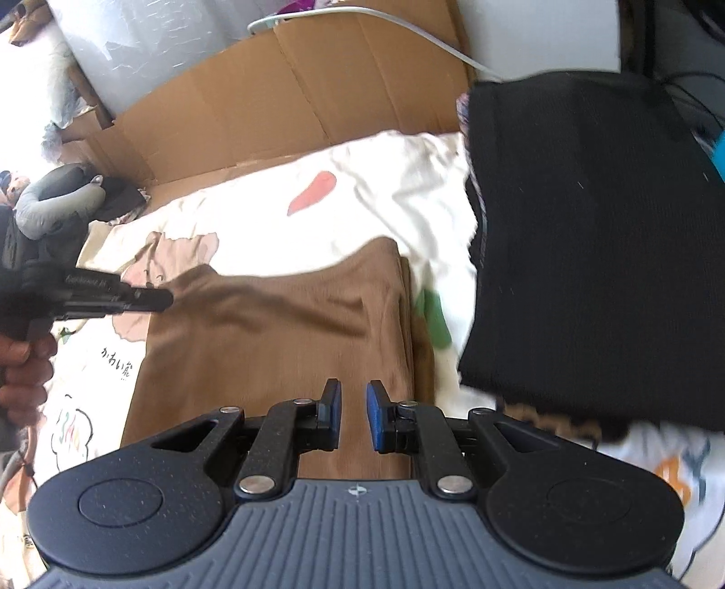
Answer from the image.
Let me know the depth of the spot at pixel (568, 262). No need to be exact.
16 cm.
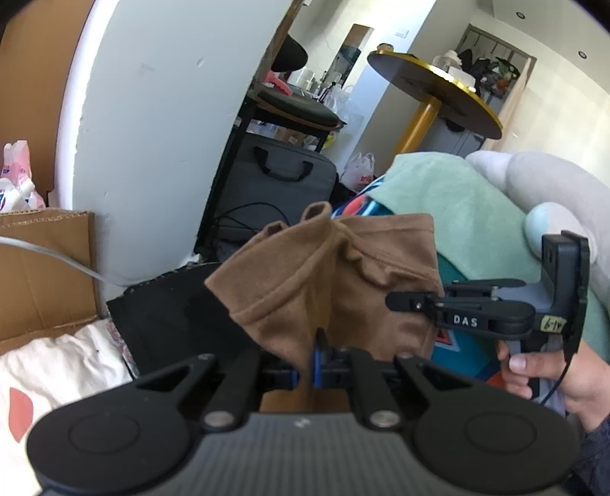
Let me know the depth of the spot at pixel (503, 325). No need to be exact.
17 cm.
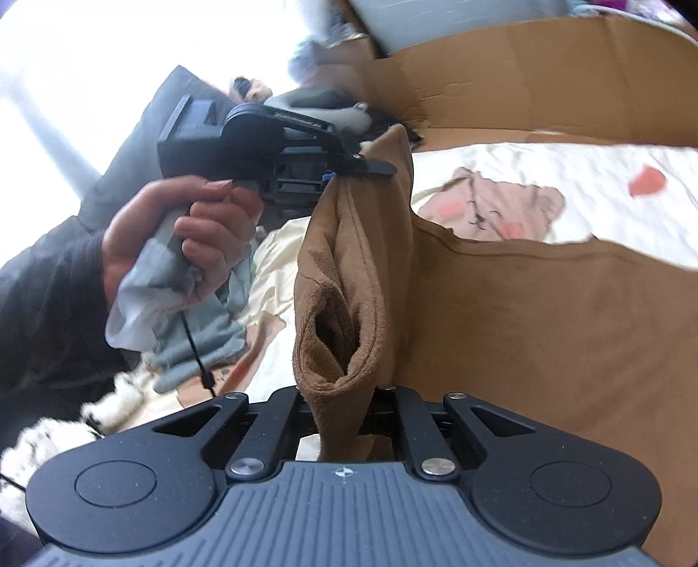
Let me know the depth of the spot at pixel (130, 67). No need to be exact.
58 cm.
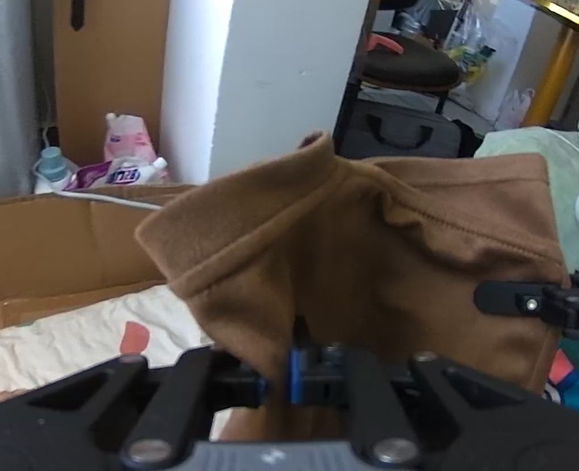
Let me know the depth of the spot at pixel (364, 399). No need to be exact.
8 cm.
